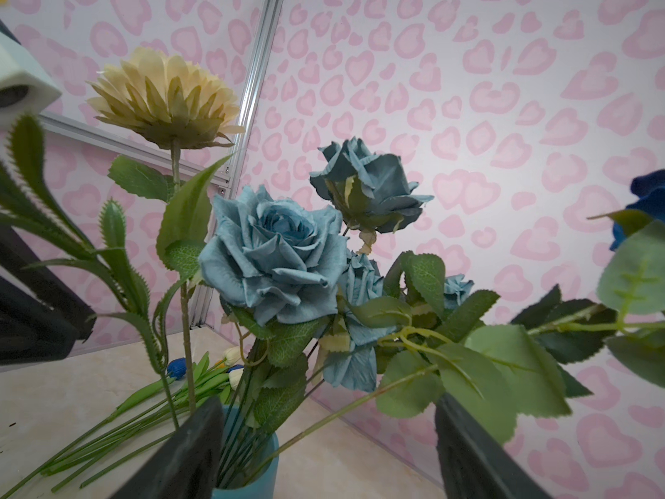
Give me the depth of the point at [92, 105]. It's roughly 17.9 cm from the lens.
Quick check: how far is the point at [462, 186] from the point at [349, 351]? roughly 46.4 cm
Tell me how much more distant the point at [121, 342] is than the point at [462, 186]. Around 12.4 cm, I think.
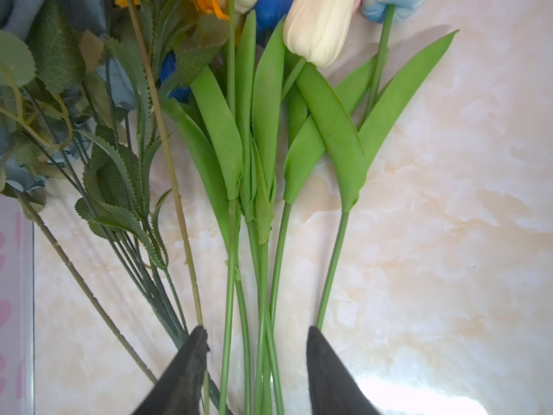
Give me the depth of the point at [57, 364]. It's roughly 20.4 cm from the lens.
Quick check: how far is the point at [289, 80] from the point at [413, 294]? roughly 15.1 cm
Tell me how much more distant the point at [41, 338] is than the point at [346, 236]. Around 3.9 cm, I think.
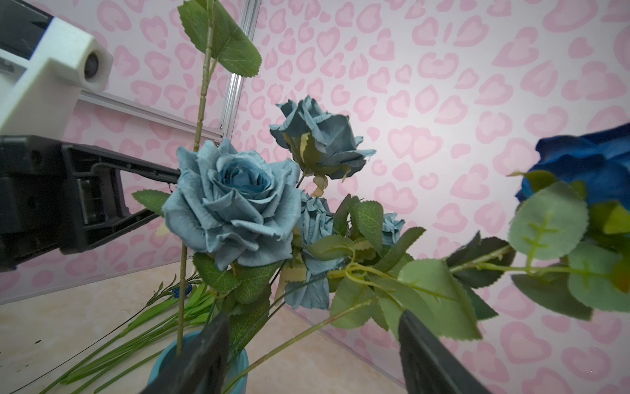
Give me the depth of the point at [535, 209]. It's roughly 11.9 cm from the lens.
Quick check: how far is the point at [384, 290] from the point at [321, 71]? roughly 64.2 cm
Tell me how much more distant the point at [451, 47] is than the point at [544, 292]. Around 37.8 cm, I think.
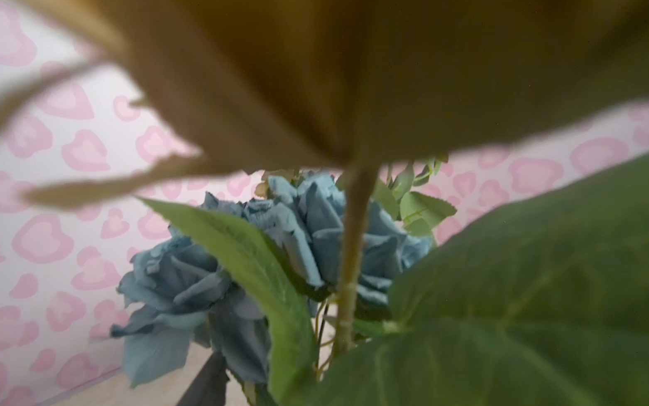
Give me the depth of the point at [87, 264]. It's roughly 40.9 cm from the lens.
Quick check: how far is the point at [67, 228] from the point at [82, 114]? roughly 16.7 cm
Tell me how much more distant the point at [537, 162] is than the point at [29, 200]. Around 31.6 cm, I think.
